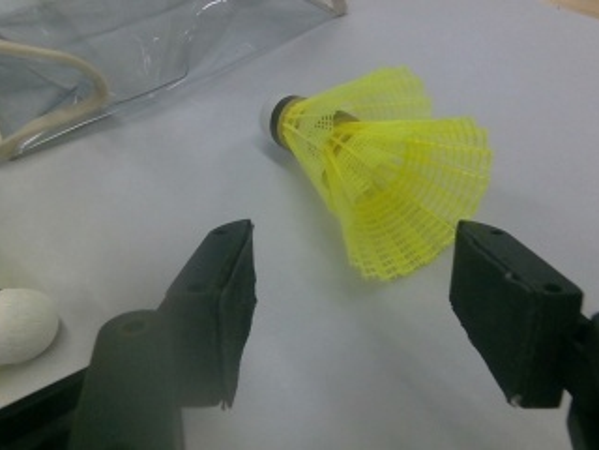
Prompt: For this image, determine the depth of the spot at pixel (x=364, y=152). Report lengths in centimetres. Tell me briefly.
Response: Approximately 14.4 centimetres.

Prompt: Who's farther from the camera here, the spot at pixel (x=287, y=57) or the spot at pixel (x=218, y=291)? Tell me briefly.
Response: The spot at pixel (x=287, y=57) lies farther out.

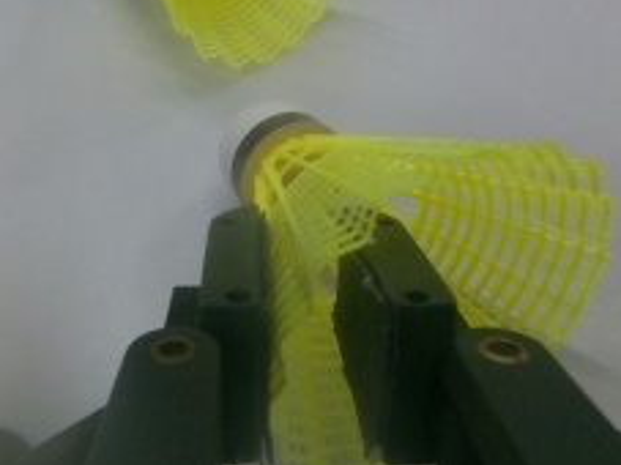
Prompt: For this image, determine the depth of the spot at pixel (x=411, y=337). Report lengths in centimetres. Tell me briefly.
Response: Approximately 7.4 centimetres.

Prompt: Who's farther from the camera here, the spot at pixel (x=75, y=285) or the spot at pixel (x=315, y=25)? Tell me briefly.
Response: The spot at pixel (x=315, y=25) lies farther out.

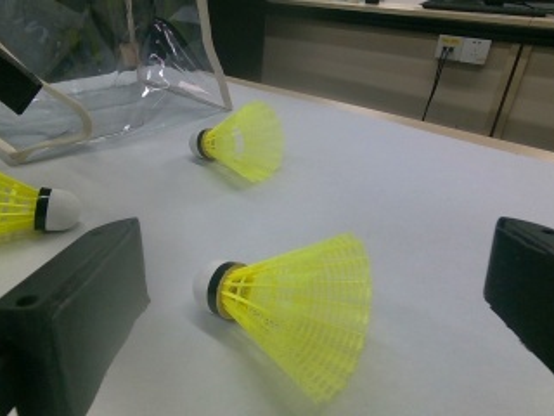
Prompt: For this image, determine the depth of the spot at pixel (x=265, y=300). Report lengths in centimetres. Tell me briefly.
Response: Approximately 15.2 centimetres.

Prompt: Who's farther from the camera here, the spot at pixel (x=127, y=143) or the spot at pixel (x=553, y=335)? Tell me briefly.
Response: The spot at pixel (x=127, y=143) lies farther out.

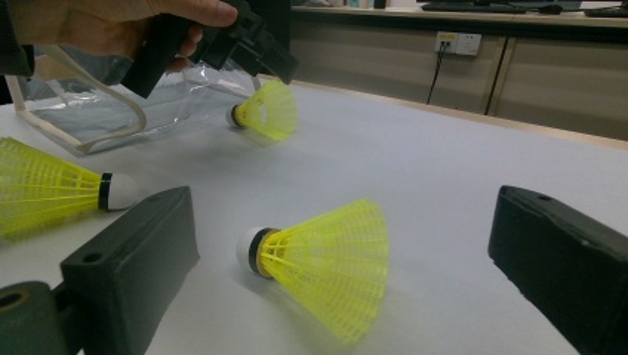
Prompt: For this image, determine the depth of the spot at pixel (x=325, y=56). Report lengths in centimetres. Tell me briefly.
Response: Approximately 176.8 centimetres.

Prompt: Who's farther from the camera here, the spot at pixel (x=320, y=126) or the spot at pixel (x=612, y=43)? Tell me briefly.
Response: The spot at pixel (x=612, y=43) lies farther out.

